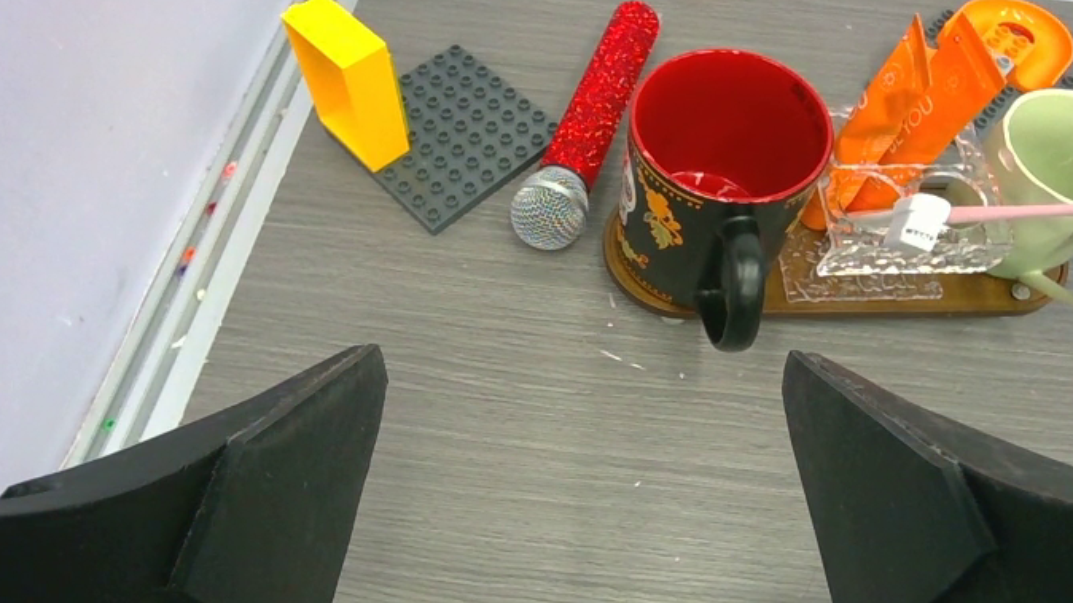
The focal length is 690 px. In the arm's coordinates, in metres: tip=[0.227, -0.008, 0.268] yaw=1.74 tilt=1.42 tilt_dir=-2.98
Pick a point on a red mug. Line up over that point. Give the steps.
Red mug: at (731, 123)
Spot straight below the gripper: (562, 564)
Gap right in the picture ≈ 0.094 m
Gap up in the picture ≈ 0.231 m
Picture right, in the arm's axes = (cos(yaw), sin(yaw)) = (cos(1.74), sin(1.74)) = (-0.168, 0.986)
Picture up, in the arm's axes = (-sin(yaw), cos(yaw)) = (-0.986, -0.168)
Move = gap right × picture right + gap up × picture up = 0.094 × (-0.168, 0.986) + 0.231 × (-0.986, -0.168) = (-0.244, 0.054) m
Goal = tip + move = (0.227, -0.008) + (-0.244, 0.054) = (-0.017, 0.046) m
Length of the move = √((-0.244)² + 0.054²) = 0.250 m
Lined up to begin with (within 0.02 m)? 0.250 ≥ 0.02, so no
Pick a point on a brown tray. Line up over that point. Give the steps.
Brown tray: at (975, 293)
Spot straight below the gripper: (562, 564)
Gap right in the picture ≈ 0.258 m
Gap up in the picture ≈ 0.157 m
Picture right, in the arm's axes = (cos(yaw), sin(yaw)) = (cos(1.74), sin(1.74)) = (-0.168, 0.986)
Picture up, in the arm's axes = (-sin(yaw), cos(yaw)) = (-0.986, -0.168)
Move = gap right × picture right + gap up × picture up = 0.258 × (-0.168, 0.986) + 0.157 × (-0.986, -0.168) = (-0.198, 0.228) m
Goal = tip + move = (0.227, -0.008) + (-0.198, 0.228) = (0.029, 0.220) m
Length of the move = √((-0.198)² + 0.228²) = 0.302 m
Lined up to begin with (within 0.02 m)? 0.302 ≥ 0.02, so no
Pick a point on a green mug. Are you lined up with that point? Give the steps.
Green mug: at (1069, 150)
Spot straight below the gripper: (562, 564)
Gap right in the picture ≈ 0.307 m
Gap up in the picture ≈ 0.227 m
Picture right, in the arm's axes = (cos(yaw), sin(yaw)) = (cos(1.74), sin(1.74)) = (-0.168, 0.986)
Picture up, in the arm's axes = (-sin(yaw), cos(yaw)) = (-0.986, -0.168)
Move = gap right × picture right + gap up × picture up = 0.307 × (-0.168, 0.986) + 0.227 × (-0.986, -0.168) = (-0.275, 0.265) m
Goal = tip + move = (0.227, -0.008) + (-0.275, 0.265) = (-0.048, 0.257) m
Length of the move = √((-0.275)² + 0.265²) = 0.382 m
Lined up (within 0.02 m)? 0.382 ≥ 0.02, so no
